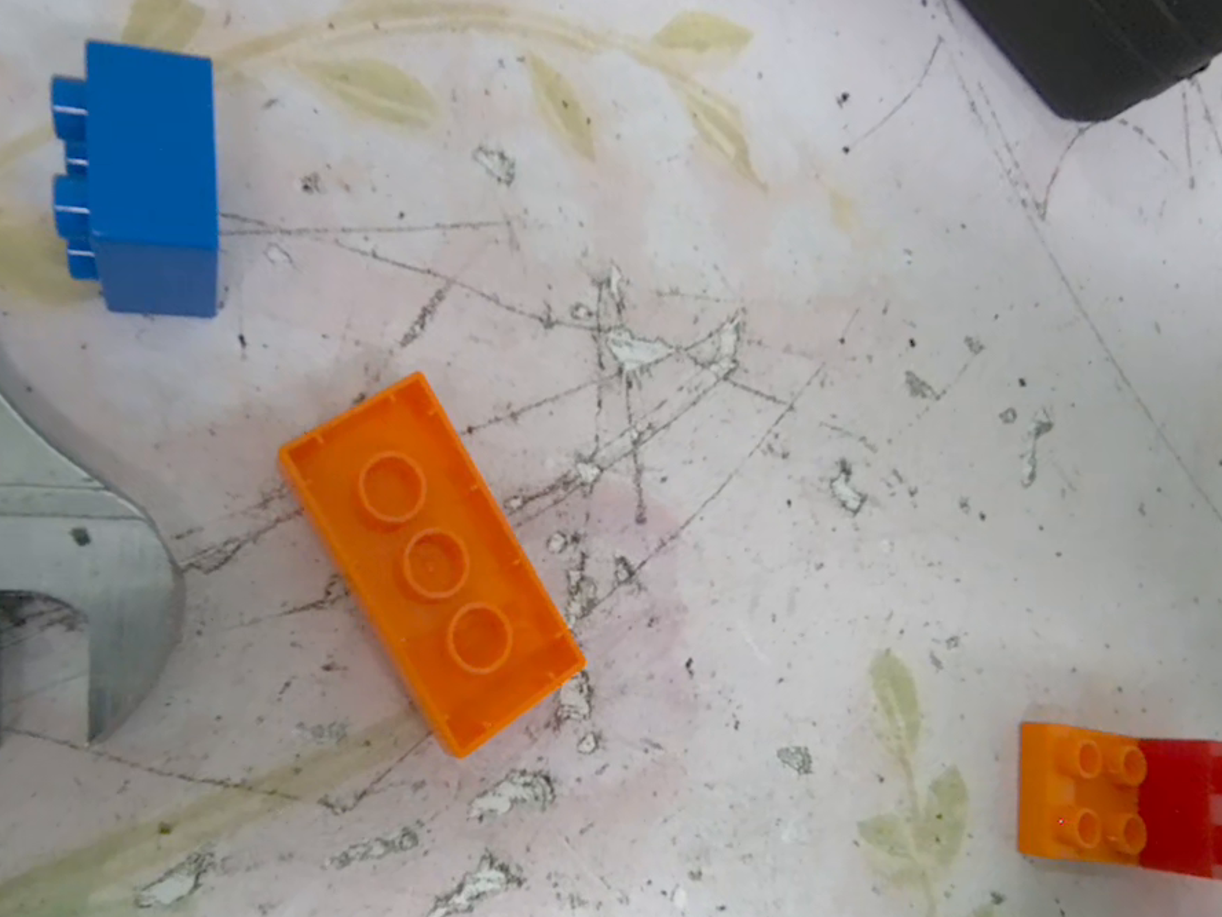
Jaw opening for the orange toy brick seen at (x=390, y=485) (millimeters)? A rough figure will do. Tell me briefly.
32 mm wide.
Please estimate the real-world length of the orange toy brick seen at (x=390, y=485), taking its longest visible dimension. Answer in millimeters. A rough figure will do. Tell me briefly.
64 mm or so.
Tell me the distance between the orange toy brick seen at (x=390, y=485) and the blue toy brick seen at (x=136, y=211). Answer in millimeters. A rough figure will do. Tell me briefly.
The distance is about 59 mm.
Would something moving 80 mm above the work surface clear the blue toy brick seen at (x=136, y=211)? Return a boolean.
true
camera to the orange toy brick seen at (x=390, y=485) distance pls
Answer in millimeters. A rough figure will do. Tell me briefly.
178 mm.
